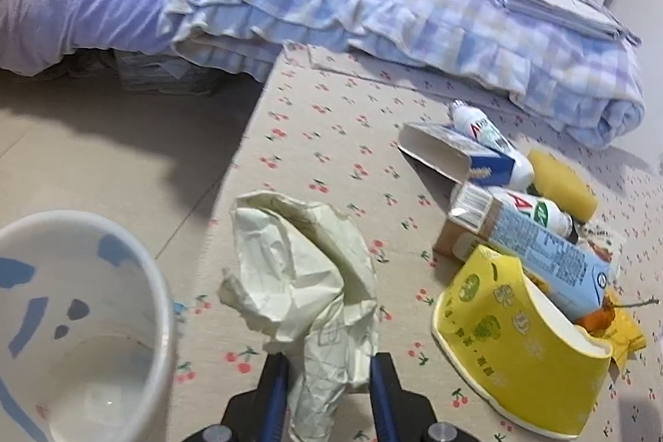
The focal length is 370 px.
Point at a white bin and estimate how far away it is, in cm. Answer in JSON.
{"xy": [51, 345], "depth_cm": 28.3}
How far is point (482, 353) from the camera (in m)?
0.190
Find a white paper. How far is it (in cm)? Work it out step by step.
Location: (301, 286)
Edges: (238, 311), (378, 333)
Apparent size = sqrt((378 - 238)^2 + (333 - 311)^2) = 142 px
Physical size ≈ 4.7 cm
Distance = focal length * physical size / apparent size = 370 * 4.7 / 142 = 12.2 cm
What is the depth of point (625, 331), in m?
0.233
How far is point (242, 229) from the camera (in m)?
0.118
